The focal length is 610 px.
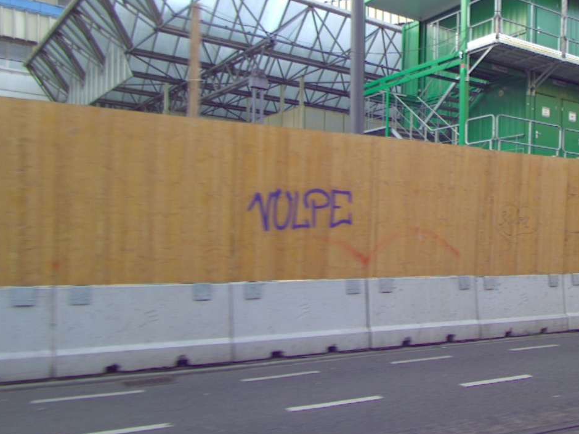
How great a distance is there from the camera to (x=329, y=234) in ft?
28.3

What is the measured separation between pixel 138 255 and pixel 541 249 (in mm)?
6623

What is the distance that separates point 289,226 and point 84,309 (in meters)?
2.67

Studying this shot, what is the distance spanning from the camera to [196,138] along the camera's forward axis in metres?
7.94

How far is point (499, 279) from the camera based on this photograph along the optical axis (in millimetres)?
9771

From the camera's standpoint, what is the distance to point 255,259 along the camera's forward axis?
829cm

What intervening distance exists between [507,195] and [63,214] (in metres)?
6.59

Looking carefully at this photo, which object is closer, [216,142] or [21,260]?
[21,260]

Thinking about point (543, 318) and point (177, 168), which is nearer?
point (177, 168)

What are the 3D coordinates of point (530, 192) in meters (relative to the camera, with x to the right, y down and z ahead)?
(4.13, -0.41, 9.93)

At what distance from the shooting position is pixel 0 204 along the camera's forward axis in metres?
7.29

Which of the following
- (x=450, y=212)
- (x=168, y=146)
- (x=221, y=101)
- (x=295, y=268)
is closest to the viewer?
(x=168, y=146)

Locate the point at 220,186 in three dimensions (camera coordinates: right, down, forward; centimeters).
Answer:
(-86, -38, 809)

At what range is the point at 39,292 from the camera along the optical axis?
7.39 meters

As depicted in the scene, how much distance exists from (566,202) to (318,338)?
5.27m

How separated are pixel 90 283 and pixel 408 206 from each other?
4431 mm

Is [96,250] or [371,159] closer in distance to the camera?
[96,250]

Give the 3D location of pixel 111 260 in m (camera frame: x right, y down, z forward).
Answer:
(-2.08, 0.50, 7.68)

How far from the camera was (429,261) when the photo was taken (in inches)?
365

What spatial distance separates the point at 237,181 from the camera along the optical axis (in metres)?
8.16

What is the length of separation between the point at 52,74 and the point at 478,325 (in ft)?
83.7

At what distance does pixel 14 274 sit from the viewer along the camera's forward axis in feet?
24.1

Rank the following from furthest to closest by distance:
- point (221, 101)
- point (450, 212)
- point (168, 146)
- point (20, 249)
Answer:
point (221, 101)
point (450, 212)
point (168, 146)
point (20, 249)
